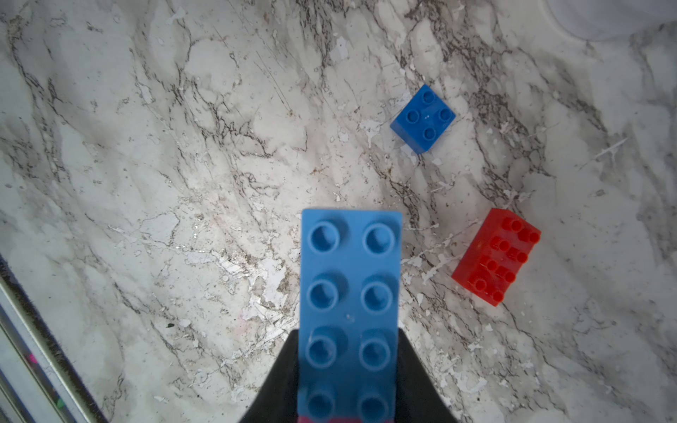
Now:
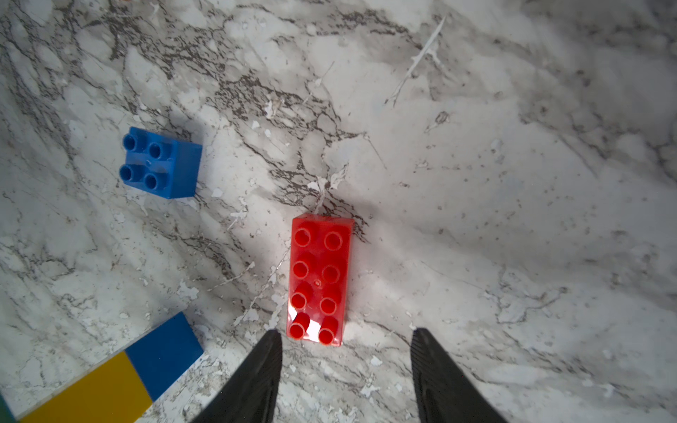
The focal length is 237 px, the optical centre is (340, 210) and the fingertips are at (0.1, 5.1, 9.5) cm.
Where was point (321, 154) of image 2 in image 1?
[522, 175]
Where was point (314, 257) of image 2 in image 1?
[514, 242]
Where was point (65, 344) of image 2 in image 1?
[219, 216]
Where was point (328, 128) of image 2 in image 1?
[535, 161]
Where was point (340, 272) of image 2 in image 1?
[523, 259]
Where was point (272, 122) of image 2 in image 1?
[502, 136]
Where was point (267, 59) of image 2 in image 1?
[520, 94]
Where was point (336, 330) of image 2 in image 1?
[501, 295]
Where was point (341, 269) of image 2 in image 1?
[526, 258]
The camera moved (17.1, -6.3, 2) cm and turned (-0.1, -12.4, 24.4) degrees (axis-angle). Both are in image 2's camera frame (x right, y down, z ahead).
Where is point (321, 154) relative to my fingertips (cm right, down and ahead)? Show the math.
Same point in image 1: (522, 175)
Lens distortion: small
With the camera's turn undone = (522, 175) rotated by (0.1, 12.4, -24.4) degrees = (579, 67)
Parallax in x = 579 − 321 = 258 px
Pixels from centre = 579 − 340 = 239 px
Depth = (focal length × move right − pixels from centre × move ahead) ÷ parallax = (237 × 17.1 − 239 × 2) ÷ 258 = (4052.7 − 478) ÷ 258 = 3574.7 ÷ 258 = 13.9 cm
Right of the camera ≈ -1.1 cm
Down from the camera ≈ -3.0 cm
From the fingertips = (right, down, depth) − fingertips = (-1.1, -3.0, 13.9) − (0.1, 5.1, 9.5) = (-1.2, -8.1, 4.4) cm
Between the fingers? no
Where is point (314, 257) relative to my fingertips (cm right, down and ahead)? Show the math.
Same point in image 1: (514, 242)
Lens distortion: small
With the camera's turn undone = (514, 242) rotated by (0.1, 12.4, -24.4) degrees = (605, 145)
Parallax in x = 605 − 314 = 291 px
Pixels from centre = 605 − 340 = 265 px
Depth = (focal length × move right − pixels from centre × move ahead) ÷ parallax = (237 × 17.1 − 265 × 2) ÷ 291 = (4052.7 − 530) ÷ 291 = 3522.7 ÷ 291 = 12.1 cm
Right of the camera = (x − centre x) × depth ÷ focal length = (314 − 340) × 12.1 ÷ 237 = -1.3 cm
Down from the camera = (y − centre y) × depth ÷ focal length = (257 − 210) × 12.1 ÷ 237 = 2.4 cm
From the fingertips = (right, down, depth) − fingertips = (-1.3, 2.4, 12.1) − (0.1, 5.1, 9.5) = (-1.4, -2.7, 2.6) cm
Between the fingers? no
